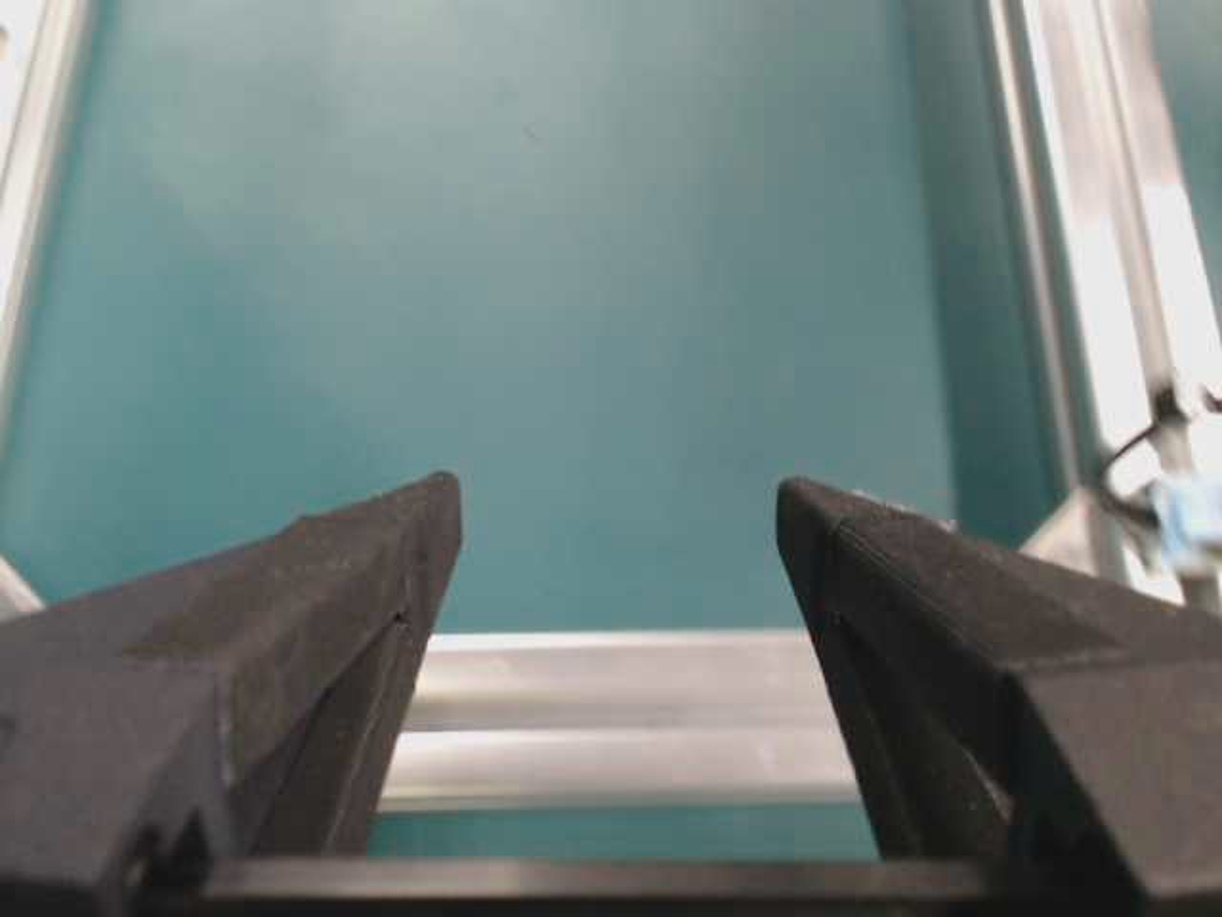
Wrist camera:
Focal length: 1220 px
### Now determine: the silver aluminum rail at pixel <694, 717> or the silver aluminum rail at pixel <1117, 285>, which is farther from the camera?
the silver aluminum rail at pixel <1117, 285>

